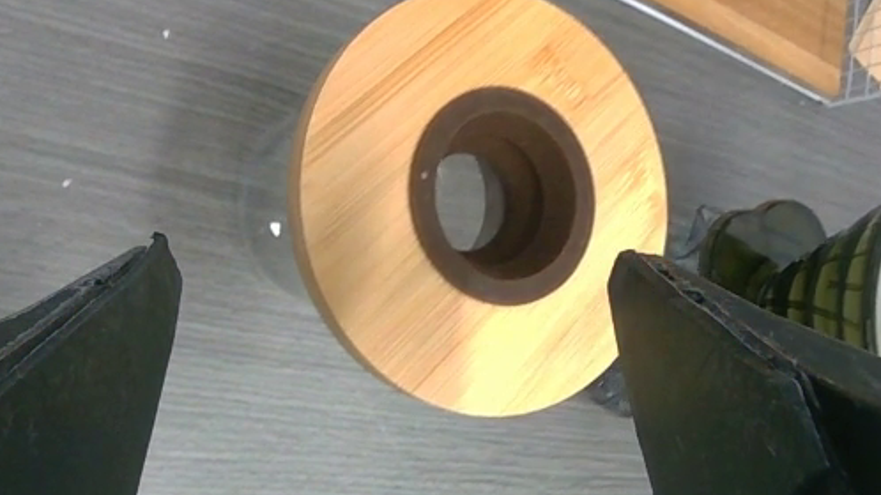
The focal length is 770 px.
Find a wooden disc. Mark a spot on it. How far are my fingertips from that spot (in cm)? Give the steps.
Where the fingertips would meet: pixel (397, 271), depth ~ 14.9 cm
Wooden disc: pixel (478, 76), depth ~ 21.1 cm
Ahead = object depth - fingertip depth = 21.1 - 14.9 = 6.2 cm
Right of the fingertips ~ 2.1 cm
Down from the fingertips ~ -4.6 cm
Straight-line distance = sqrt(ahead**2 + right**2 + down**2) = sqrt(6.2**2 + 2.1**2 + (-4.6)**2) = 8.0 cm
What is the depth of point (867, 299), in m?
0.238
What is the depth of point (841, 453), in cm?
7.3
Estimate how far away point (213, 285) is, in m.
0.314
